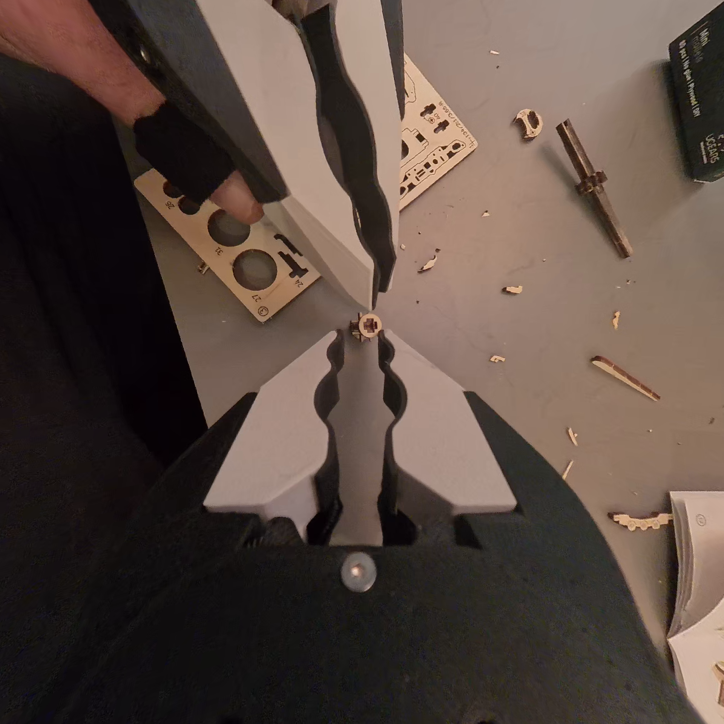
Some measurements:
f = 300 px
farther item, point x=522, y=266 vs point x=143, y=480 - point x=522, y=266
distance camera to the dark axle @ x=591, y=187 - 18.5 cm
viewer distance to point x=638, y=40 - 20.8 cm
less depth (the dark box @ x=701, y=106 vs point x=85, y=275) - point x=85, y=275
